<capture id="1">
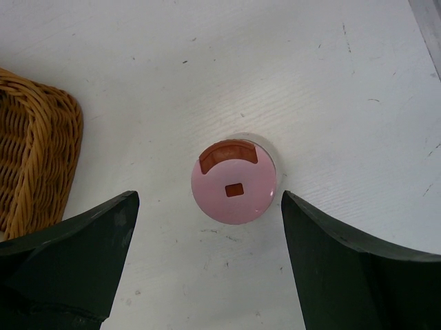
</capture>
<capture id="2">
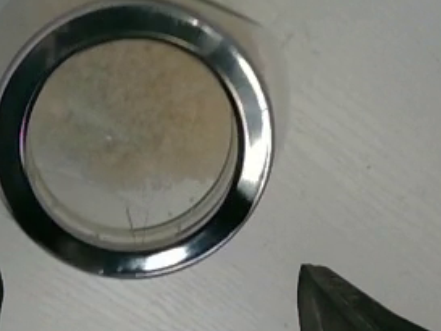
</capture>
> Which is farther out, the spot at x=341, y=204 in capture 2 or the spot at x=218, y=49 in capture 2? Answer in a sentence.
I'd go with the spot at x=341, y=204 in capture 2.
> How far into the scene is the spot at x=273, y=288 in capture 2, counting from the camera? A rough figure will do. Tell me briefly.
Close to 28 centimetres.
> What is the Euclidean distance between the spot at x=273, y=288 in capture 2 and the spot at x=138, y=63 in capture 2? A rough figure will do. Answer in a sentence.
That's roughly 12 centimetres.
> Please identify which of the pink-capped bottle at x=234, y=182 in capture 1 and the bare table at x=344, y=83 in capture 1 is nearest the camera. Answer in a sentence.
The pink-capped bottle is in front.
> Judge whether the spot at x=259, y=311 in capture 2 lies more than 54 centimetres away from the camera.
no
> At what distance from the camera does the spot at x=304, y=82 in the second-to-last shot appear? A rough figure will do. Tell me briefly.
24 centimetres or so.
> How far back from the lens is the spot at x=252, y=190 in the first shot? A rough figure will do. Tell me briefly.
14 centimetres, roughly.
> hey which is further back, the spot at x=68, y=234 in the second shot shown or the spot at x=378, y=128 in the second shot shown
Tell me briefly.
Farther: the spot at x=378, y=128 in the second shot shown
